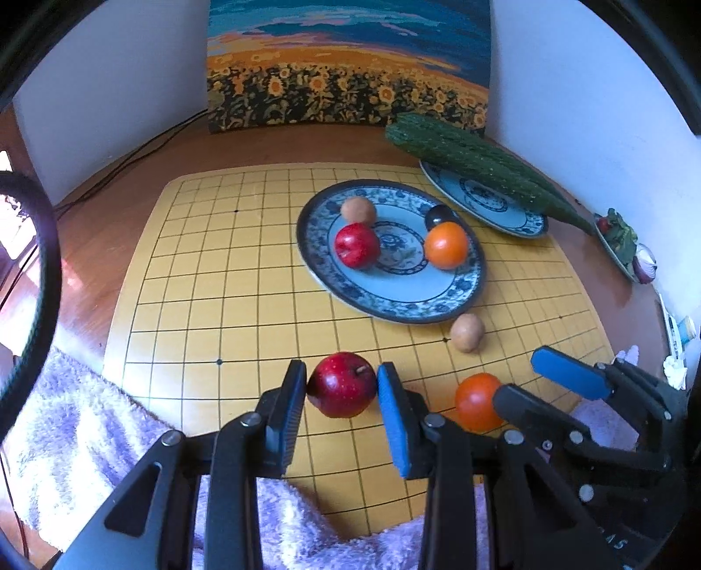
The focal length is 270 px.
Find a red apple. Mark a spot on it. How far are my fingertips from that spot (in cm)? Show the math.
Where the fingertips would meet: pixel (338, 369), depth ≈ 13.1 cm
Red apple: pixel (340, 395), depth ≈ 11.0 cm
Ahead = object depth - fingertip depth = 11.0 - 13.1 = -2.1 cm
Right of the fingertips ≈ 0.1 cm
Down from the fingertips ≈ 0.6 cm
Distance = √(ahead² + right² + down²) = √((-2.1)² + 0.1² + 0.6²) = 2.2 cm
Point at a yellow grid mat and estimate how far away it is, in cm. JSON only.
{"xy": [246, 281], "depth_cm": 17.4}
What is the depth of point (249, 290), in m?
0.171
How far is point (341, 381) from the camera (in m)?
0.111
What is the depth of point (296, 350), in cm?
15.3
